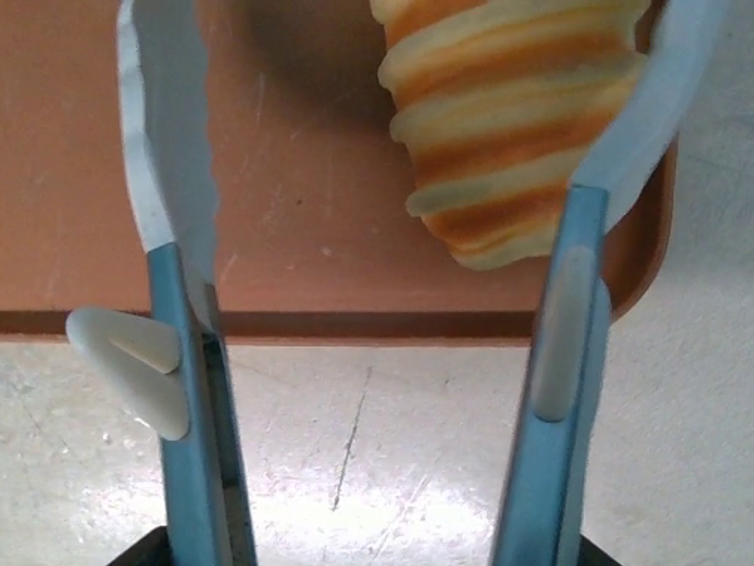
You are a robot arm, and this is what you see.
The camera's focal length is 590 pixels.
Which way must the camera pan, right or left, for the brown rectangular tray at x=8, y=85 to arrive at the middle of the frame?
left
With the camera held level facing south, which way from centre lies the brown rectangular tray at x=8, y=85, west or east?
east
